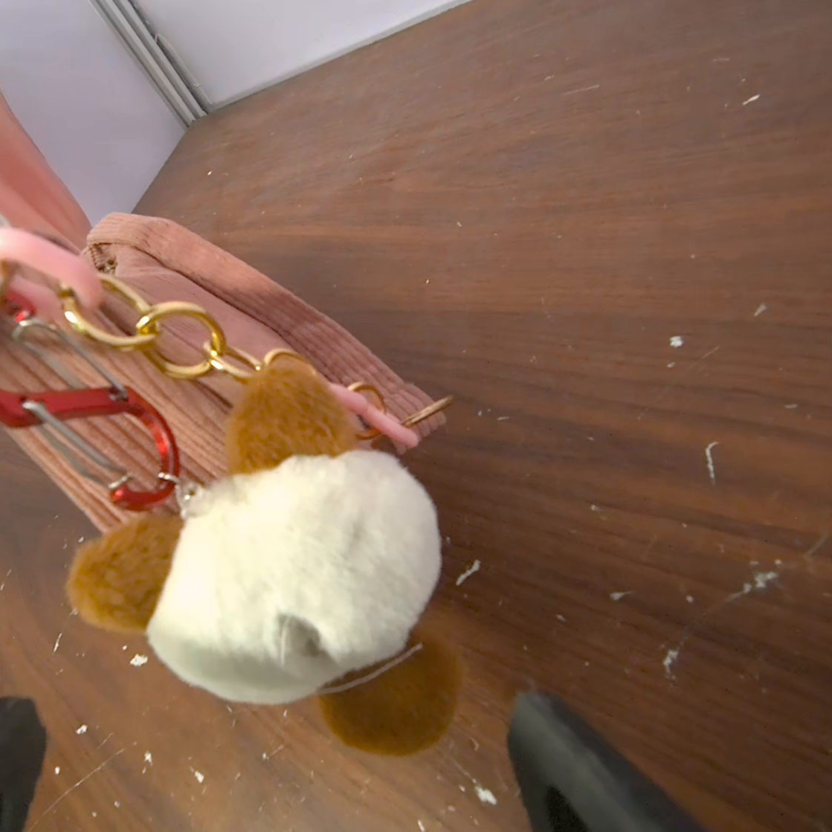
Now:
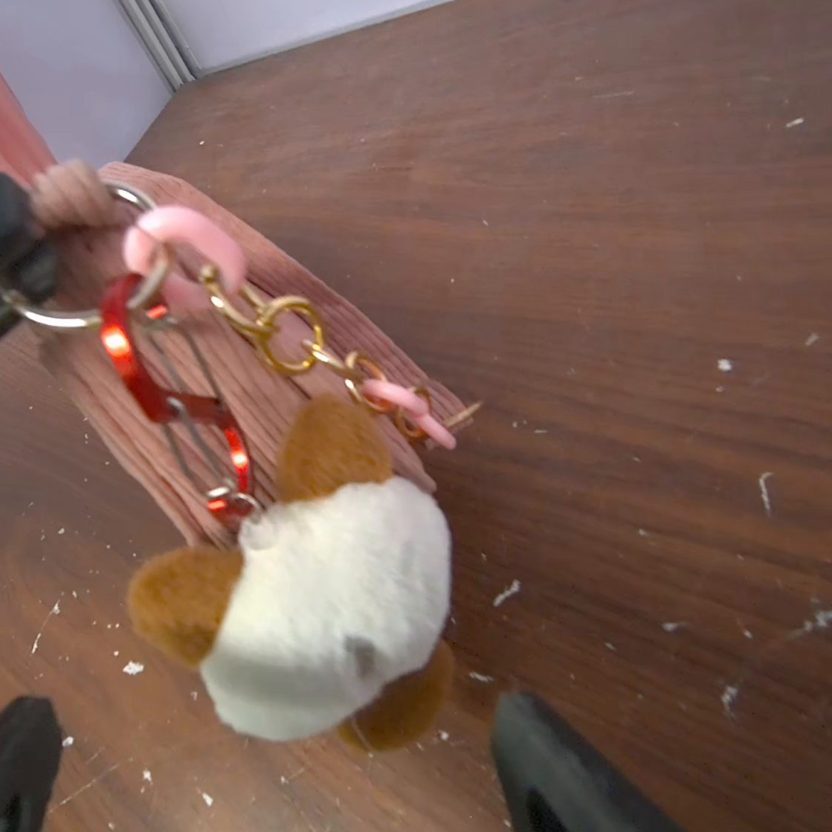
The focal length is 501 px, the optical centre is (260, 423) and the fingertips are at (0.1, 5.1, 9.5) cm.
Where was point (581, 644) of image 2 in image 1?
[534, 617]
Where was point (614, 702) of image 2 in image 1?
[562, 670]
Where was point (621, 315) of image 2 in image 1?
[581, 301]
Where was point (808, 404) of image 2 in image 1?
[753, 373]
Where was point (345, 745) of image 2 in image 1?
[318, 721]
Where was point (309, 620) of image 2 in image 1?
[236, 592]
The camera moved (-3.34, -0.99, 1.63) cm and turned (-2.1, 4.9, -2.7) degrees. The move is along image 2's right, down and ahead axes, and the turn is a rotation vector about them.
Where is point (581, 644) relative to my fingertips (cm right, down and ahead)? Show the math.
Same point in image 1: (534, 617)
Lens distortion: small
Corrected for the turn = (534, 617) rotated by (2.1, -4.9, 2.7) degrees = (469, 600)
Shift in x = 469 - 581 = -112 px
Pixels from centre = 469 - 260 = 209 px
Depth = (focal length × move right - pixels from centre × move ahead) / shift = (501 × (-3.34) - 209 × 1.63) / (-112) = (-1673.34 - 340.67) / (-112) = -2014.01 / (-112) = 18.0 cm
Right of the camera ≈ 11.5 cm
Down from the camera ≈ 7.4 cm
From the fingertips = (right, down, depth) - fingertips = (11.5, 7.4, 18.0) - (0.1, 5.1, 9.5) = (11.4, 2.3, 8.5) cm
Is that point where the fingertips would close? no
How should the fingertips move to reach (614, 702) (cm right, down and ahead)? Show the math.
Same point in image 1: (562, 670)
Lens distortion: small
Corrected for the turn = (562, 670) rotated by (2.1, -4.9, 2.7) degrees = (491, 649)
Shift in x = 491 - 614 = -123 px
Pixels from centre = 491 - 260 = 231 px
Depth = (focal length × move right - pixels from centre × move ahead) / shift = (501 × (-3.34) - 231 × 1.63) / (-123) = (-1673.34 - 376.53) / (-123) = -2049.87 / (-123) = 16.7 cm
Right of the camera ≈ 11.8 cm
Down from the camera ≈ 8.7 cm
From the fingertips = (right, down, depth) - fingertips = (11.8, 8.7, 16.7) - (0.1, 5.1, 9.5) = (11.7, 3.6, 7.2) cm
Is that point where the fingertips would close? no
